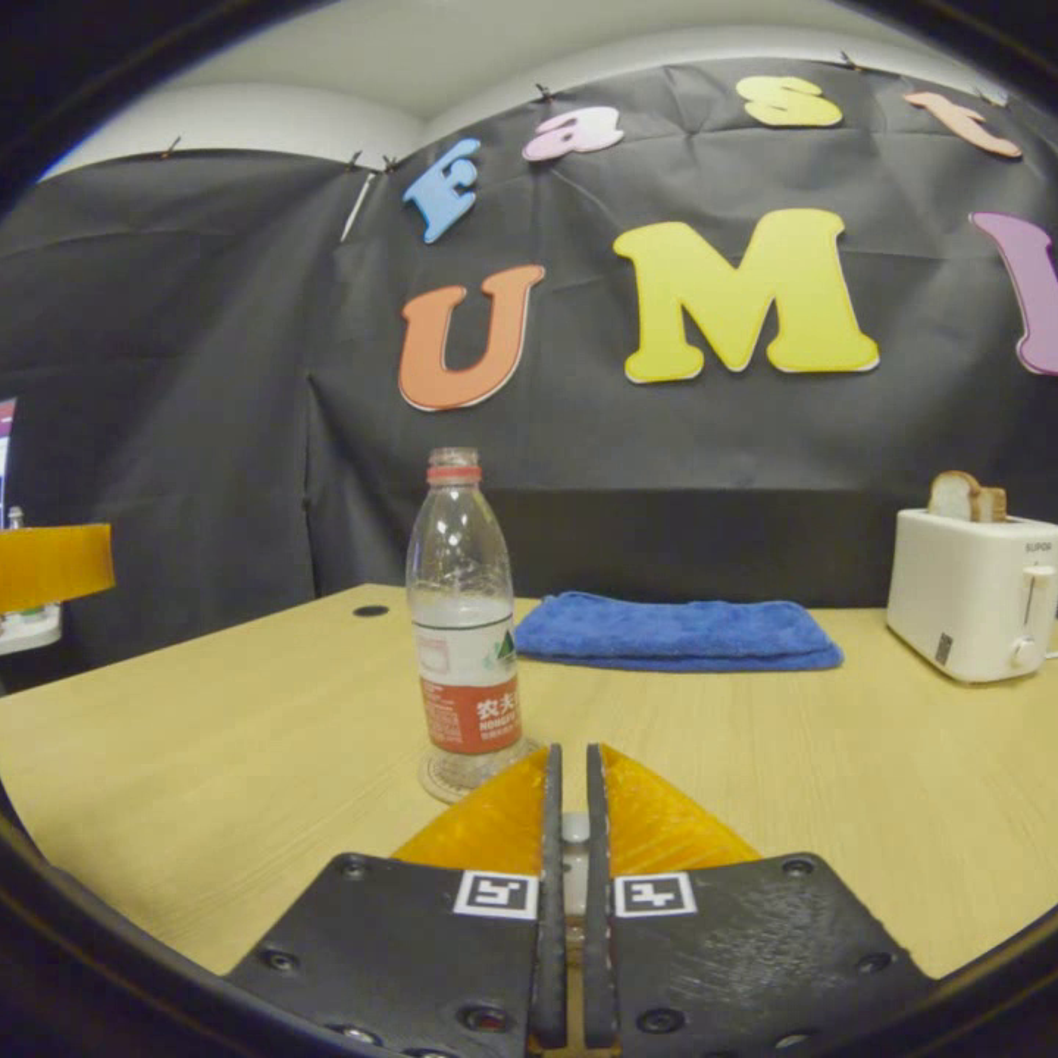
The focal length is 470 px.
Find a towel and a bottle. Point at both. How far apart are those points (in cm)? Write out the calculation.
Towel: at (585, 629), depth ≈ 52.1 cm
Bottle: at (454, 553), depth ≈ 22.9 cm
Offset across the image ≈ 12.8 cm
Depth offset = 52.1 - 22.9 = 29.2 cm
Total distance = sqrt(offset across the image^2 + depth offset^2) = sqrt(12.8^2 + 29.2^2) = 31.9 cm
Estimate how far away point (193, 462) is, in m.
0.717
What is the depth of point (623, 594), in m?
0.675
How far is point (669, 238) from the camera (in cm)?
58.7
